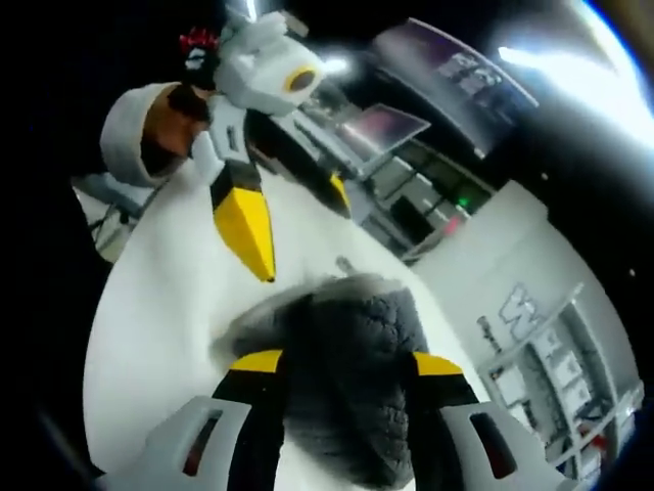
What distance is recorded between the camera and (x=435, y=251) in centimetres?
263.2

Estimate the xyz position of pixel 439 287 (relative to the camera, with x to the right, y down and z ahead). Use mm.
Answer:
(1224, 414, 2463)

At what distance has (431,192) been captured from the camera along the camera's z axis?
372.2 cm

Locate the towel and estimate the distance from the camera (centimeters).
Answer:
[353,342], 11.4 centimeters

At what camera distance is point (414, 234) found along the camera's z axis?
3.012 meters

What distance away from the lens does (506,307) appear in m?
1.958

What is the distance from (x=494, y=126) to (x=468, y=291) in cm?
227.3

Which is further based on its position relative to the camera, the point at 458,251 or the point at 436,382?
the point at 458,251

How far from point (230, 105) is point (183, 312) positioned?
0.147 meters

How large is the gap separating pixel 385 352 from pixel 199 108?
20.3cm

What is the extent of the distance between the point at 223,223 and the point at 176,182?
0.469 ft

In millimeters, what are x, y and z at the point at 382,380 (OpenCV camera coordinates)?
(23, 70, 105)

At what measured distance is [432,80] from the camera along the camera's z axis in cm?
46.0

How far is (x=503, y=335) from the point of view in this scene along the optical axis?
1866 millimetres

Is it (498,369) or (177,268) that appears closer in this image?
(177,268)

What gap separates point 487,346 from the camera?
6.375 feet

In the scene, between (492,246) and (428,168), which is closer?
(492,246)

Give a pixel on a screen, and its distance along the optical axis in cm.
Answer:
(383,123), 58.6 cm

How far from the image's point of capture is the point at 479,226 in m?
2.343
